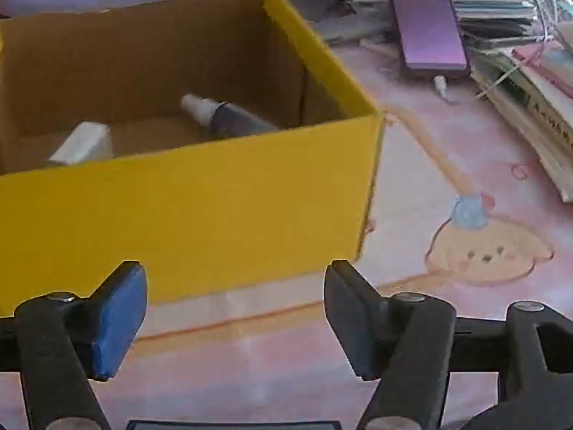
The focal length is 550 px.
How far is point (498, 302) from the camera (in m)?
0.325
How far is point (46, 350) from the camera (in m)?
0.075
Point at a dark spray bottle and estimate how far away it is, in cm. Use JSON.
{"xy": [226, 118], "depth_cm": 44.6}
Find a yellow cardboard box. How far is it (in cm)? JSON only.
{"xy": [164, 213], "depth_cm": 28.8}
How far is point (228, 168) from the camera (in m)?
0.281
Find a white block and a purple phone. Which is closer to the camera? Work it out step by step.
White block: pixel (81, 145), depth ≈ 39.8 cm
Purple phone: pixel (429, 20), depth ≈ 56.5 cm
Comparison: 39.8 < 56.5
Answer: white block
